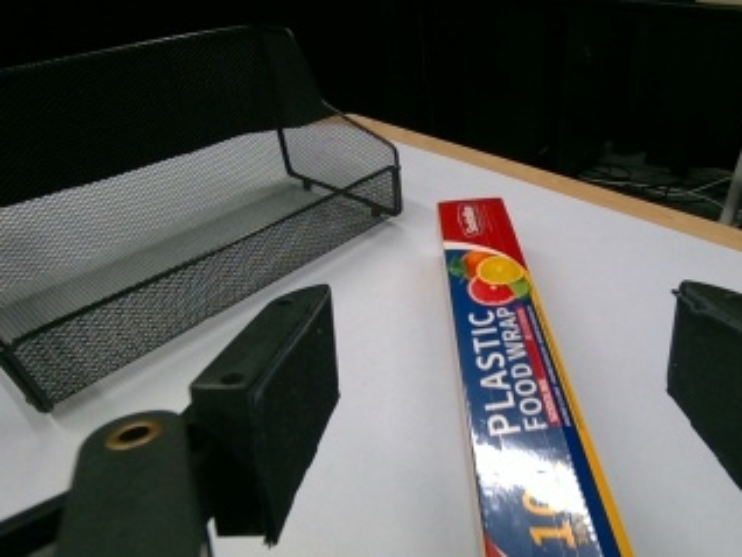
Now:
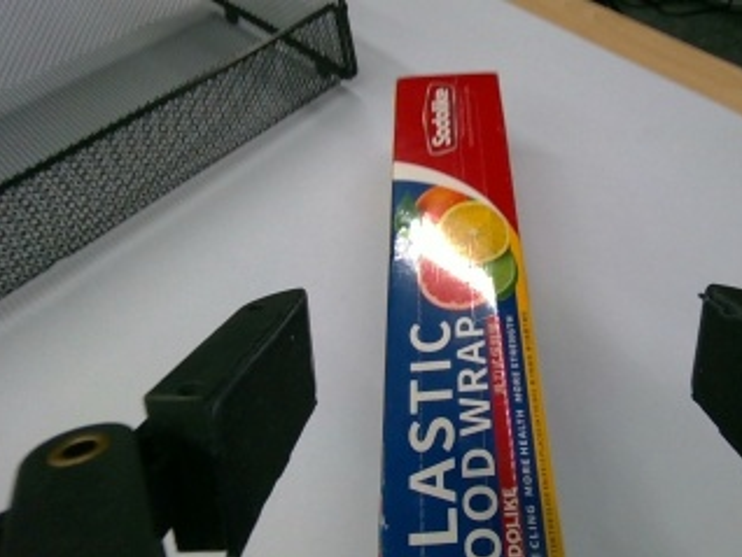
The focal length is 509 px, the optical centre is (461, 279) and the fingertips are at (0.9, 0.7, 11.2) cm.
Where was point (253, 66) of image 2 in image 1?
[323, 209]
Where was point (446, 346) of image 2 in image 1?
[492, 322]
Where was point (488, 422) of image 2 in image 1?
[525, 352]
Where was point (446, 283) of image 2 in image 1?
[487, 292]
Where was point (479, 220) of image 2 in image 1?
[502, 265]
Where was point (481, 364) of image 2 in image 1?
[515, 327]
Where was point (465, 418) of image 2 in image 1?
[510, 352]
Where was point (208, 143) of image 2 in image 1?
[291, 257]
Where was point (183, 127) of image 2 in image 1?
[270, 248]
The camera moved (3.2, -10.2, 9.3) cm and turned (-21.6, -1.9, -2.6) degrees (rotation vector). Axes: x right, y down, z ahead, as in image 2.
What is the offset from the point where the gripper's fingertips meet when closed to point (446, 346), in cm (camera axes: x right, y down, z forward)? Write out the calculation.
Same point in image 1: (492, 322)
Lens distortion: small
Without the rotation = (492, 322) rotated by (21.6, 1.9, 2.6) degrees = (513, 127)
Disparity in y = 127 - 346 = -219 px
Pixels from centre = 127 - 279 = -152 px
Depth = (focal length * move down - pixels from centre * move ahead) / disparity = (509 * (-10.2) - (-152) * 9.3) / (-219) = (-5191.8 - (-1413.6)) / (-219) = -3778.2 / (-219) = 17.3 cm
Right of the camera = (x - centre x) * depth / focal length = (446 - 461) * 17.3 / 509 = -0.5 cm
Down from the camera = (y - centre y) * depth / focal length = (346 - 279) * 17.3 / 509 = 2.3 cm
Offset = (right, down, depth) - fingertips = (-0.5, 2.3, 17.3) - (0.9, 0.7, 11.2) = (-1.4, 1.6, 6.1) cm
Between the fingers? no
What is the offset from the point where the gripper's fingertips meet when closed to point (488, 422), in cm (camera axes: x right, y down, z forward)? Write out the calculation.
Same point in image 1: (525, 352)
Lens distortion: small
Without the rotation = (525, 352) rotated by (21.6, 1.9, 2.6) degrees = (545, 161)
Disparity in y = 161 - 422 = -261 px
Pixels from centre = 161 - 279 = -118 px
Depth = (focal length * move down - pixels from centre * move ahead) / disparity = (509 * (-10.2) - (-118) * 9.3) / (-261) = (-5191.8 - (-1097.4)) / (-261) = -4094.4 / (-261) = 15.7 cm
Right of the camera = (x - centre x) * depth / focal length = (488 - 461) * 15.7 / 509 = 0.8 cm
Down from the camera = (y - centre y) * depth / focal length = (422 - 279) * 15.7 / 509 = 4.4 cm
Offset = (right, down, depth) - fingertips = (0.8, 4.4, 15.7) - (0.9, 0.7, 11.2) = (-0.1, 3.7, 4.5) cm
Between the fingers? no
